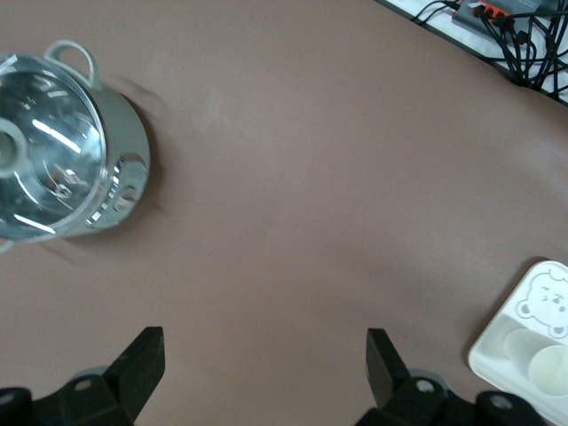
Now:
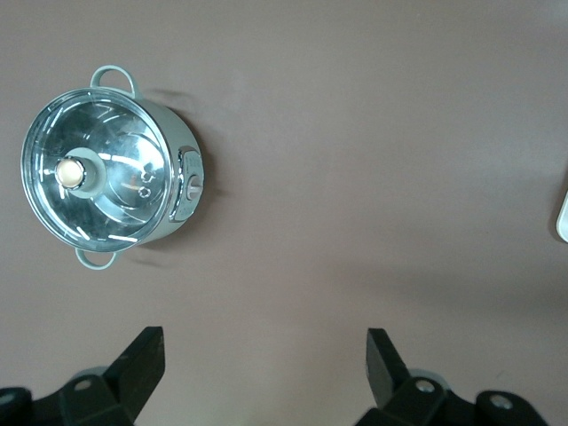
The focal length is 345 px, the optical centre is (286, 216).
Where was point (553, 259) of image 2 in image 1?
[458, 380]
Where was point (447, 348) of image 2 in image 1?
out of view
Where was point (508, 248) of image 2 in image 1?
[422, 357]
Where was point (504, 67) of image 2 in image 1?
[471, 185]
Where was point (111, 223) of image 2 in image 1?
[27, 204]
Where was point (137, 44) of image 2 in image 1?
[122, 26]
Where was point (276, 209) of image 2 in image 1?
[210, 243]
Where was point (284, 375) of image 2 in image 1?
[163, 414]
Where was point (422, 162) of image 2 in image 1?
[367, 247]
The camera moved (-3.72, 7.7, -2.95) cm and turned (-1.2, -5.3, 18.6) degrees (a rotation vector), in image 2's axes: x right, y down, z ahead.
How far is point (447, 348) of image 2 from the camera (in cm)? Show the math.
Match in image 1: out of view, so can't triangulate
Estimated depth ≈ 61.3 cm
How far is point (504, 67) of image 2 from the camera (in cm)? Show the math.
Match in image 1: (471, 185)
Lens distortion: small
Without the rotation = (471, 185) rotated by (1.2, 5.3, -18.6) degrees = (492, 110)
Parallax in y = 110 - 67 = 43 px
Pixels from centre = 110 - 216 = -106 px
Depth = (focal length * move down - pixels from centre * move ahead) / parallax = (345 * 7.7 - (-106) * (-2.95)) / 43 = (2656.5 - 312.7) / 43 = 2343.8 / 43 = 54.5 cm
